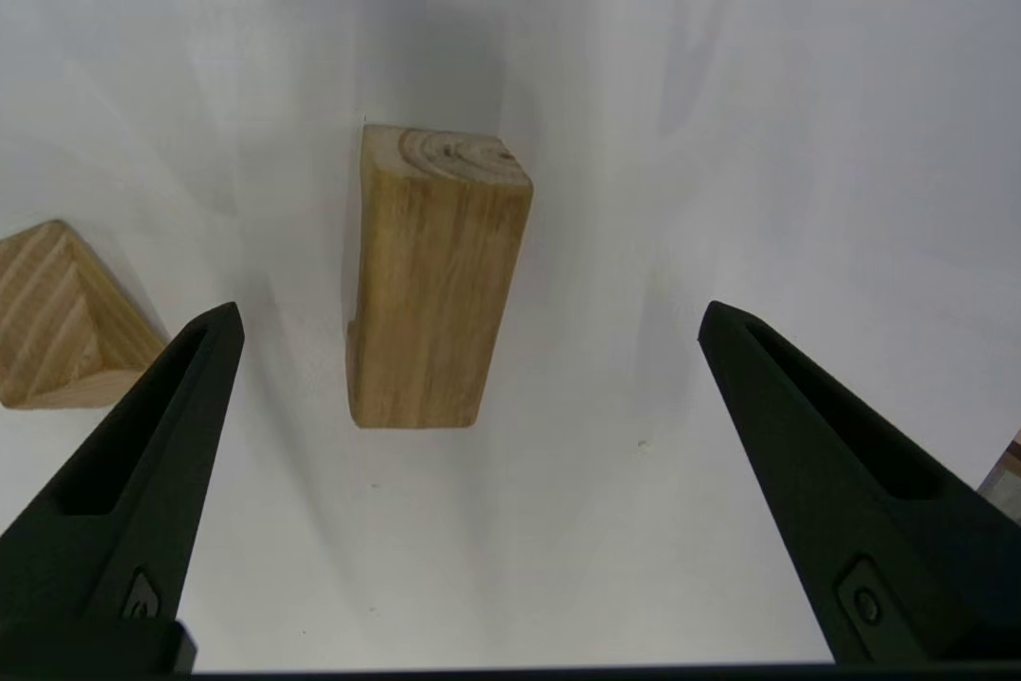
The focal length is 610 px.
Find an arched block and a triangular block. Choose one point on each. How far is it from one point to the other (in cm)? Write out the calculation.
Arched block: at (436, 284), depth ≈ 11.9 cm
Triangular block: at (53, 318), depth ≈ 12.8 cm
Difference across the image ≈ 8.1 cm
Depth difference = 12.8 - 11.9 = 0.9 cm
Distance = sqrt(difference across the image^2 + depth difference^2) = sqrt(8.1^2 + 0.9^2) = 8.1 cm
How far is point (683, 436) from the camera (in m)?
0.21
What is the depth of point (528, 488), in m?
0.21
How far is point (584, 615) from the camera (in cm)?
28.1
